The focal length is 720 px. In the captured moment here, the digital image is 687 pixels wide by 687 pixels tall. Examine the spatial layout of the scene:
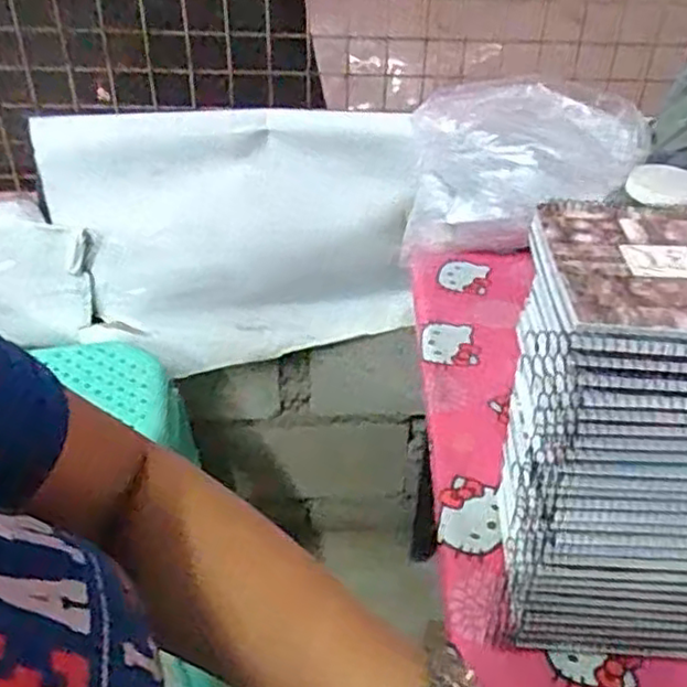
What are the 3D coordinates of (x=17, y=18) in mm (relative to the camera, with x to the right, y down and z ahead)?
(-430, -429, 930)

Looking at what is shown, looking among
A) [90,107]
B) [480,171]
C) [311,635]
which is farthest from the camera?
[90,107]

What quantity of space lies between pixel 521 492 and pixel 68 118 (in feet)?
2.769

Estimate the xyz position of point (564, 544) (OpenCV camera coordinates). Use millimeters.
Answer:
(150, 135, 497)

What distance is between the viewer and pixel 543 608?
0.542m

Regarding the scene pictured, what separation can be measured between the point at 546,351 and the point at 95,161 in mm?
831

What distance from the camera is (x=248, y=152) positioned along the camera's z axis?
1.028 meters

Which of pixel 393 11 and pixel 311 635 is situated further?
pixel 393 11

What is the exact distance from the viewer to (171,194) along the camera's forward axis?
3.452 ft

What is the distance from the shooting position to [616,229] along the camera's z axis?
0.477m

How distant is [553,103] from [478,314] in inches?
12.39

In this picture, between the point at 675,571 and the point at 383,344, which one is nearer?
the point at 675,571

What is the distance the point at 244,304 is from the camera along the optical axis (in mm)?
1146

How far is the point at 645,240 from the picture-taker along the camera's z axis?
0.468m

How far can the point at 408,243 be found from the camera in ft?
3.328

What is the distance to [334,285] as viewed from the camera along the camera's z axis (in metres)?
1.152

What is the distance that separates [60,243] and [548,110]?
723 mm

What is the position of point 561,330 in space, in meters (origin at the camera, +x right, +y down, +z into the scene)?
(0.122, -0.008, 0.397)

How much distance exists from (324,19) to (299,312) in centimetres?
44.9

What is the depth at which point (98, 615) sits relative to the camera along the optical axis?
283 millimetres

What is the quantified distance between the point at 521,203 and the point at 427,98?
234mm

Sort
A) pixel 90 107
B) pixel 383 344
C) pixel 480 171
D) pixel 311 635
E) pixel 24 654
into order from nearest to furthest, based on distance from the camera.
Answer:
1. pixel 24 654
2. pixel 311 635
3. pixel 480 171
4. pixel 90 107
5. pixel 383 344

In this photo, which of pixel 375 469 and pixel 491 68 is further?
pixel 375 469
